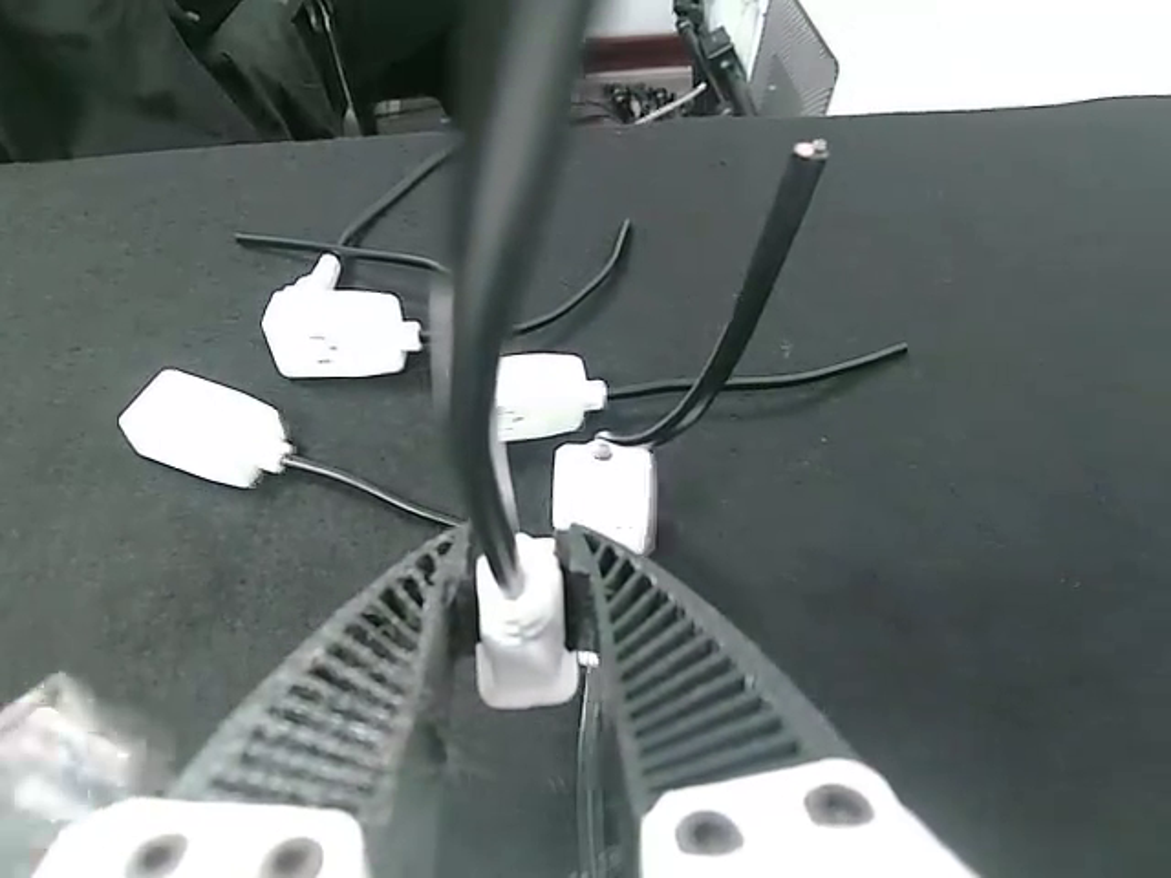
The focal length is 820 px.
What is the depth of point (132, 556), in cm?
26.9
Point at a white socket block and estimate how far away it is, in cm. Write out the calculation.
Pixel: (604, 491)
Opposite edges: (553, 495), (655, 495)
Apparent size = 655 - 553 = 102 px
Physical size ≈ 3.1 cm
Distance = focal length * physical size / apparent size = 820 * 3.1 / 102 = 24.9 cm
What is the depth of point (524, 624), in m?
0.121
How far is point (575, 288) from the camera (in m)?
0.334
